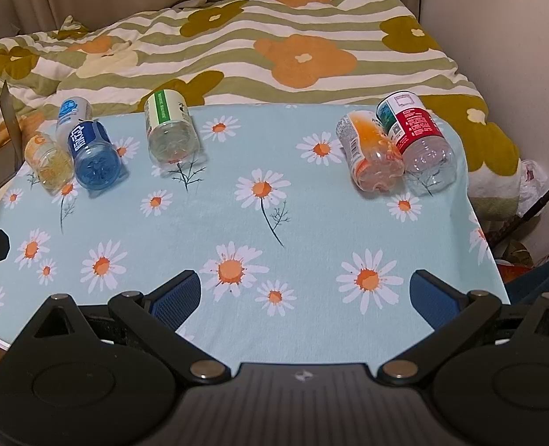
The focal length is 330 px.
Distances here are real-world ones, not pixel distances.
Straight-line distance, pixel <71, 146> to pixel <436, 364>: 0.460 m.
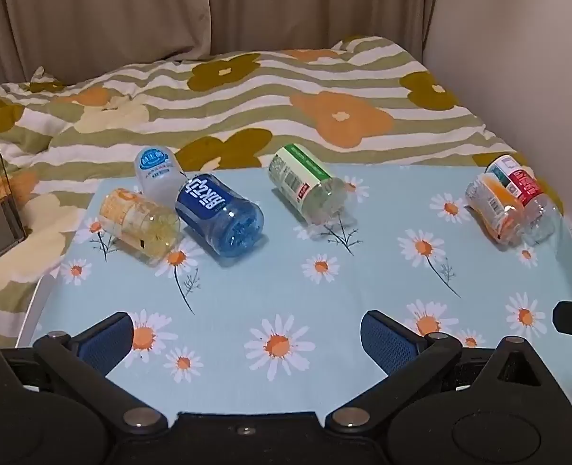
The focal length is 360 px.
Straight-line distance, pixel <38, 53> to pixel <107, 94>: 0.686 m.
